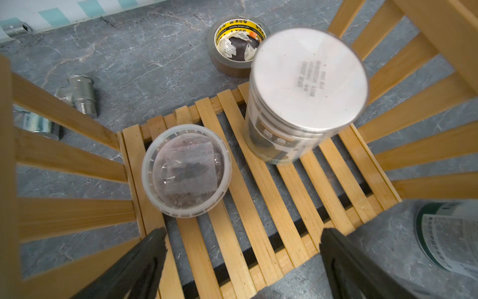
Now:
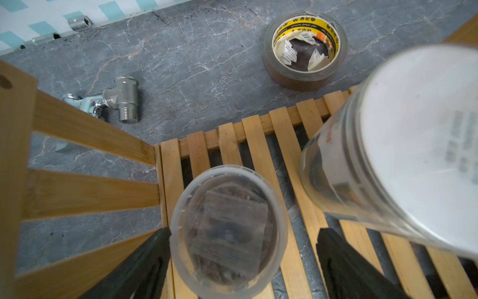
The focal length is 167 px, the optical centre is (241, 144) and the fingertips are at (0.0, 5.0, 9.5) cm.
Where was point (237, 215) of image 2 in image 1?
[193, 156]
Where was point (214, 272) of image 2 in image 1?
[187, 202]
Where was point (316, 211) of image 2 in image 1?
[259, 162]
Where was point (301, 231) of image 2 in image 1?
[251, 182]
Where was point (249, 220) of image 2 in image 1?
[202, 157]
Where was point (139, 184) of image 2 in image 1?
[106, 160]
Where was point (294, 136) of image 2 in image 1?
[238, 111]
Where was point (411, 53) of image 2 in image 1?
[282, 32]
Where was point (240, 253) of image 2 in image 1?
[202, 180]
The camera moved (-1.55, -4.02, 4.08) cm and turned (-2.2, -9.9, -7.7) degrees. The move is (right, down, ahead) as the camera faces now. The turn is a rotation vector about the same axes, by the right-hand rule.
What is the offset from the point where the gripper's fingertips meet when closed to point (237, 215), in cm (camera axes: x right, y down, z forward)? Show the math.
Match in image 1: (193, 156)
Lens distortion: small
Corrected for the turn = (193, 156) rotated by (2.2, 9.9, 7.7) degrees = (222, 145)
Disparity in y = 145 - 215 = -70 px
Pixels from centre = 145 - 144 = 1 px
Depth = (focal length * move down - pixels from centre * move ahead) / disparity = (167 * (-4.02) - 1 * 4.08) / (-70) = (-671.34 - 4.08) / (-70) = -675.42 / (-70) = 9.6 cm
Right of the camera: about -0.2 cm
Down from the camera: about 3.8 cm
From the fingertips = (right, down, depth) - fingertips = (-0.2, 3.8, 9.6) - (0.0, 5.0, 9.5) = (-0.2, -1.2, 0.1) cm
Would closing now pinch that exact spot? maybe
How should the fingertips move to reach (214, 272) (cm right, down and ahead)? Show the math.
Match in image 1: (187, 202)
Lens distortion: small
Corrected for the turn = (187, 202) rotated by (2.2, 9.9, 7.7) degrees = (211, 187)
Disparity in y = 187 - 272 = -85 px
Pixels from centre = 187 - 144 = 43 px
Depth = (focal length * move down - pixels from centre * move ahead) / disparity = (167 * (-4.02) - 43 * 4.08) / (-85) = (-671.34 - 175.44) / (-85) = -846.78 / (-85) = 10.0 cm
Right of the camera: about -1.6 cm
Down from the camera: about 7.1 cm
From the fingertips = (right, down, depth) - fingertips = (-1.6, 7.1, 10.0) - (0.0, 5.0, 9.5) = (-1.6, 2.1, 0.5) cm
Would closing now pinch that exact spot? no
